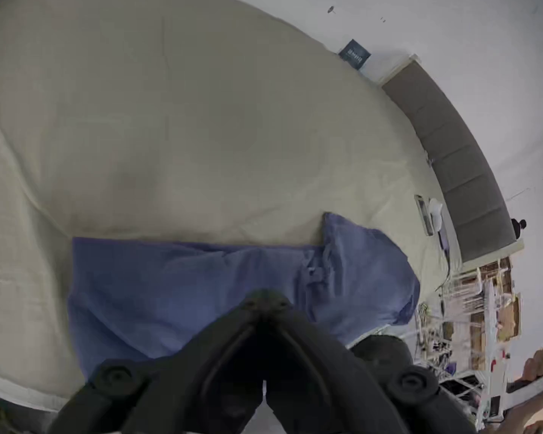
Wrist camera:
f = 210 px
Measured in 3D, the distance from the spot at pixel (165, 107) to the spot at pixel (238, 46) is 0.280 meters.
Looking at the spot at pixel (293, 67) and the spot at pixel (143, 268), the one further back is the spot at pixel (293, 67).
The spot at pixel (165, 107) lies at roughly 0.220 meters from the camera.
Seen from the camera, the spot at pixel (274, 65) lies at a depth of 0.407 meters.
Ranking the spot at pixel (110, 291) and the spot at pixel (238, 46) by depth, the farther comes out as the spot at pixel (238, 46).
